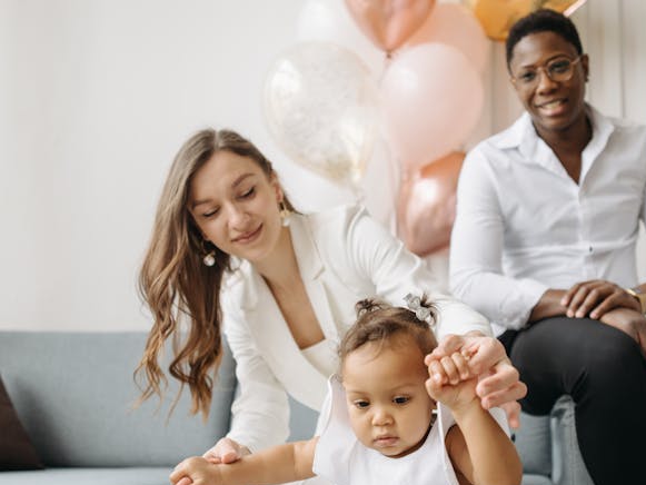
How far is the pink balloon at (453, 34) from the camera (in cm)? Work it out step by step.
Edges: (407, 41), (486, 67)
Actual span ~ 25.8 cm
Span in pixels = sqrt((486 - 407)**2 + (67 - 41)**2) = 83 px
Focal length ~ 770 px
Depth = focal length * actual span / span in pixels = 770 * 25.8 / 83 = 239.3 cm
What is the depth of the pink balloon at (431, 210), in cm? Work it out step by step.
Edges: (442, 156), (425, 257)
Actual span ~ 30.9 cm
Span in pixels = sqrt((442 - 425)**2 + (257 - 156)**2) = 102 px
Depth = focal length * actual span / span in pixels = 770 * 30.9 / 102 = 233.3 cm
